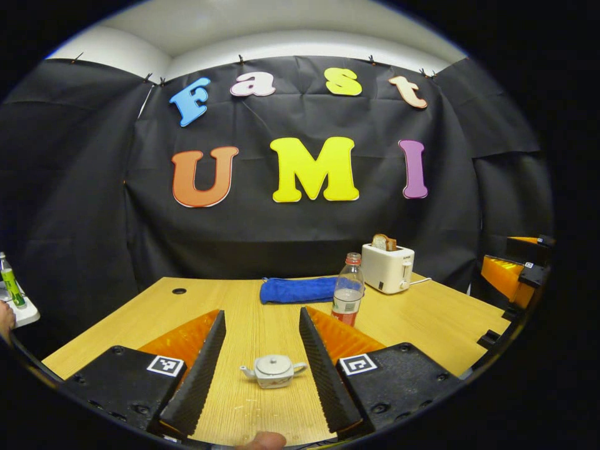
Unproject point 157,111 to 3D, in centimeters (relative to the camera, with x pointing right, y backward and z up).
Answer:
(-72.2, -69.9, 71.4)

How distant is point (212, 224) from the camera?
2.397 ft

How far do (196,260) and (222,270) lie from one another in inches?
4.70

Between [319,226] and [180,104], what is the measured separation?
3.286ft

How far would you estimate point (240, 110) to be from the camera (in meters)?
0.762

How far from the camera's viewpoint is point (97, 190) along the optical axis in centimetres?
49.3

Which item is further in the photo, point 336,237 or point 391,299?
point 336,237

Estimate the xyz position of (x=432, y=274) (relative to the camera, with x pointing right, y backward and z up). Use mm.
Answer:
(645, -773, -252)

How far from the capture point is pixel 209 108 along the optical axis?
2.473ft

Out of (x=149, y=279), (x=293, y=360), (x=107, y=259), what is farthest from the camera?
(x=149, y=279)

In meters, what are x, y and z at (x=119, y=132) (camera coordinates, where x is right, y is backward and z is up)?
(-0.835, -0.561, 0.534)

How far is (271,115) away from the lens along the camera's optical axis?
0.757 m

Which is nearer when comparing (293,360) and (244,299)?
(293,360)

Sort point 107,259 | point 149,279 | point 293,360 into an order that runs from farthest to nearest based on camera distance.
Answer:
point 149,279 > point 107,259 > point 293,360

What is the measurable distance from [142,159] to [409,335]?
1235mm

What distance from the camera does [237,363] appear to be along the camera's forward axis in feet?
0.917

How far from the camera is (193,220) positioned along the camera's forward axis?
71.9 centimetres

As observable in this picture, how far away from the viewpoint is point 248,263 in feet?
2.483

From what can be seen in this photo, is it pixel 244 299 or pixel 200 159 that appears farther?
pixel 200 159

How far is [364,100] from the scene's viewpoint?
0.765m

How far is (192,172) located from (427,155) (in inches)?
42.10

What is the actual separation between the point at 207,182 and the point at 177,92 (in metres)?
0.717

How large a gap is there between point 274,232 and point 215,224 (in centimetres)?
23.6
